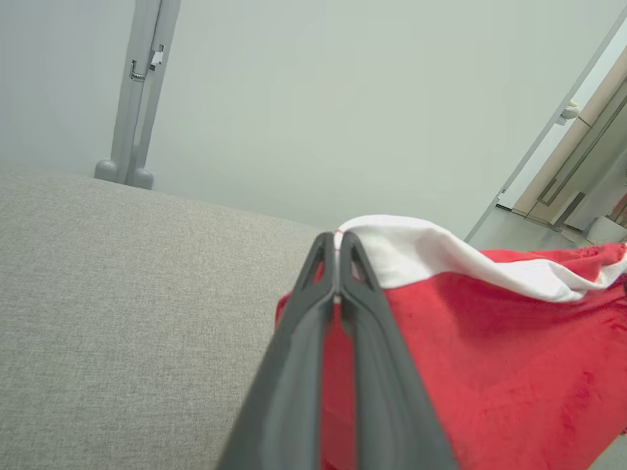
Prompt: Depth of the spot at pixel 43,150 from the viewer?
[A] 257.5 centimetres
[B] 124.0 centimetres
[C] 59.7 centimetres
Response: C

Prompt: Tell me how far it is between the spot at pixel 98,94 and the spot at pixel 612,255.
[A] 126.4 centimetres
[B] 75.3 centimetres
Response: B

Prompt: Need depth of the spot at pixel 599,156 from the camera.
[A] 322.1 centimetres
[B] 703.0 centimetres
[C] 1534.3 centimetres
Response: A

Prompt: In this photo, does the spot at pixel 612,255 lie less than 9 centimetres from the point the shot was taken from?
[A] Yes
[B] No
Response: B

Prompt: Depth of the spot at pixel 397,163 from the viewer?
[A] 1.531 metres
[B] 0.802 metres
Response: B

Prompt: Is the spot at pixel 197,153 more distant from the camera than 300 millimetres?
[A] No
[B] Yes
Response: B

